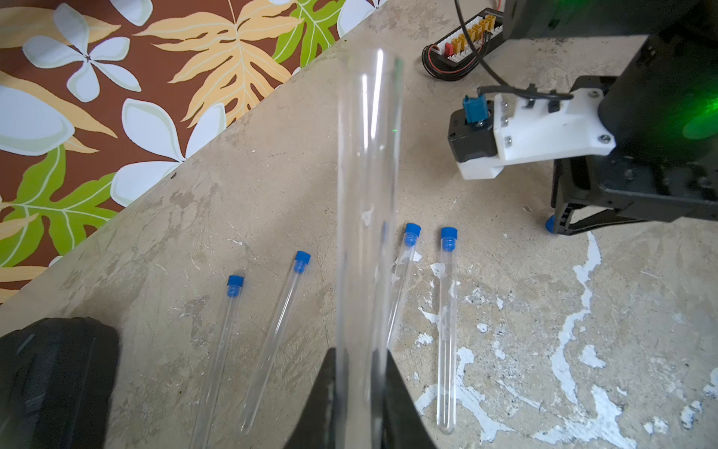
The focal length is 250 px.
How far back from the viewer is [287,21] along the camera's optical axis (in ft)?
1.463

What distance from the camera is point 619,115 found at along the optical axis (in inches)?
5.71

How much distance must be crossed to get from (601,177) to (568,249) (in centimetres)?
11.4

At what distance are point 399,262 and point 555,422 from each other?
161 millimetres

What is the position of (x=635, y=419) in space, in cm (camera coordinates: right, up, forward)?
(19.4, -12.9, 17.6)

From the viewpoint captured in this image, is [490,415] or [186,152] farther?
[186,152]

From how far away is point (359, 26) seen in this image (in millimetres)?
518

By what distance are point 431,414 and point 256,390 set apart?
15.9 centimetres

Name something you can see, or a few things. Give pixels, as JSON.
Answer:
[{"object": "bare test tube", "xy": [367, 174]}]

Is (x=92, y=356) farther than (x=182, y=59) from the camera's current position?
No

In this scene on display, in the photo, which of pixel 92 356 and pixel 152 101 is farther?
pixel 152 101

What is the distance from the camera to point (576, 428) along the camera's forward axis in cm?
18.0

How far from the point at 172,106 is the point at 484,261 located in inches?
19.23

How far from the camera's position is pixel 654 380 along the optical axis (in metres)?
0.182

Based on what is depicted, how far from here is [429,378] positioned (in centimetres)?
21.3

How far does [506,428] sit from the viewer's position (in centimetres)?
18.8

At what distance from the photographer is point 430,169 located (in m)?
0.312

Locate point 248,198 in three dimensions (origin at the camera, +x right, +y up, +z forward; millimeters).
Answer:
(-155, 31, 357)
